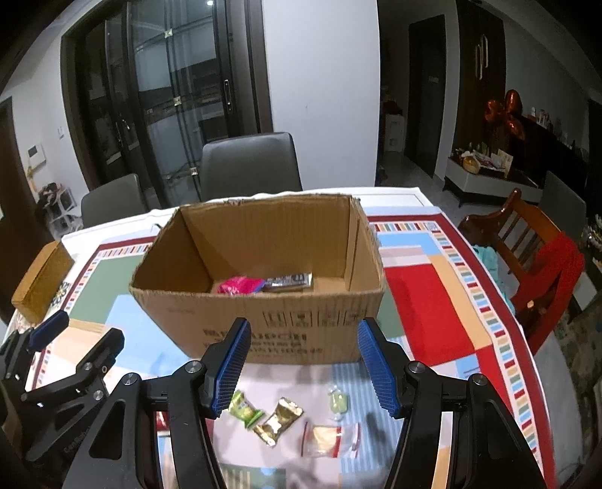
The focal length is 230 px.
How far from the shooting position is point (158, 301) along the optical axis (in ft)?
0.58

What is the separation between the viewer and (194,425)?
48 millimetres

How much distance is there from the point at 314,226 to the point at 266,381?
203mm

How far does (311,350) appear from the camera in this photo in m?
0.23

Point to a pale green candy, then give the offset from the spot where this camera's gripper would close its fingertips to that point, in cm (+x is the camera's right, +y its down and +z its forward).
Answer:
(337, 403), offset (3.5, 12.4, 9.3)

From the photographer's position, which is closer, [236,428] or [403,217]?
[236,428]

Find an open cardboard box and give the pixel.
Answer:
(263,331)

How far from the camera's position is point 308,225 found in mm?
293

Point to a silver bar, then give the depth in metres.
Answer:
[288, 280], 0.335 metres

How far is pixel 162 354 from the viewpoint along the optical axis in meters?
0.28

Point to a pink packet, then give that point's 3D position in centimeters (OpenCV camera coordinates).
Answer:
(239, 284), at (-8.8, 3.4, 30.7)

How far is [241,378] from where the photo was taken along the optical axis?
255 mm

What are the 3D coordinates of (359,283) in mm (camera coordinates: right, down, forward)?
(63, 28, 262)

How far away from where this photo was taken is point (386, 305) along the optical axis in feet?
1.07

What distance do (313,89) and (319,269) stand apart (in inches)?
42.95

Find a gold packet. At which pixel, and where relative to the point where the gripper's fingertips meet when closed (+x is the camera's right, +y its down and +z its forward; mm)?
[278,419], offset (-29, 139, 80)

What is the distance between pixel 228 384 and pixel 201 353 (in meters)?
0.21

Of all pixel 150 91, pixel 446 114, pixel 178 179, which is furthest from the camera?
pixel 446 114

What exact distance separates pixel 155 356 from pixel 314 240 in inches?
11.45

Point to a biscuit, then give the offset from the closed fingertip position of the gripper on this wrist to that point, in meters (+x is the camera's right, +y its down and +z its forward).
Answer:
(329, 438), offset (0.025, 0.152, 0.060)

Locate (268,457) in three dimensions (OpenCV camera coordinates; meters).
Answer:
(-0.039, 0.215, 0.182)

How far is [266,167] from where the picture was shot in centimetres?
79.6

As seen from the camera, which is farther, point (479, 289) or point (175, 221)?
point (479, 289)
